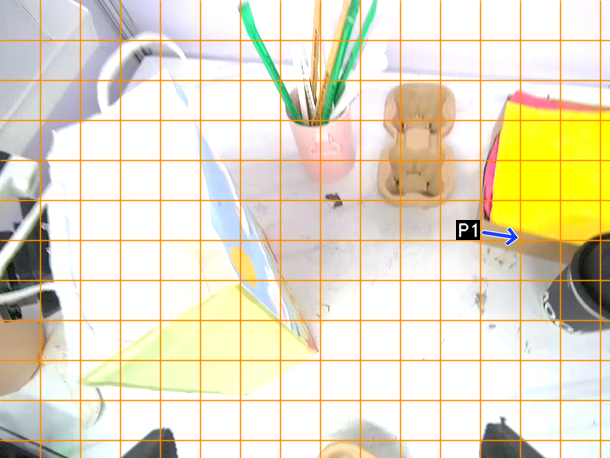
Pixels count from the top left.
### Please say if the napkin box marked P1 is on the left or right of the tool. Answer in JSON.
{"result": "right"}

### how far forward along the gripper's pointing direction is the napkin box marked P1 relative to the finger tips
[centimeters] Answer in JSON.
{"result_cm": 32.6}

